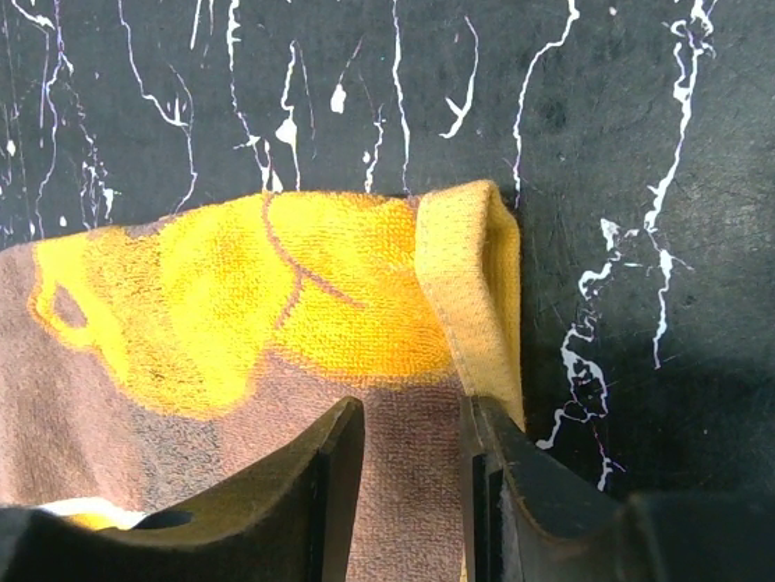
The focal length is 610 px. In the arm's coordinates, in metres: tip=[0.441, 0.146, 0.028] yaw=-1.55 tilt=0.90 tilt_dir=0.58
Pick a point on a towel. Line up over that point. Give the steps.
Towel: pixel (133, 353)
Where the gripper would land: (439, 397)
Error right in the image ~ -0.134 m
Error up in the image ~ -0.001 m
Image right, in the arm's axes = (cos(yaw), sin(yaw)) = (cos(-1.55), sin(-1.55)) = (0.021, -1.000)
Image up, in the arm's axes = (-sin(yaw), cos(yaw)) = (1.000, 0.021)
Move = error right * image right + error up * image up = -0.134 * (0.021, -1.000) + (-0.001) * (1.000, 0.021) = (-0.004, 0.134) m
Target = tip + move = (0.441, 0.146) + (-0.004, 0.134) = (0.437, 0.280) m
Length of the move = sqrt((-0.004)**2 + 0.134**2) = 0.134 m
Lined up before the move (within 0.02 m)? 0.134 >= 0.02, so no
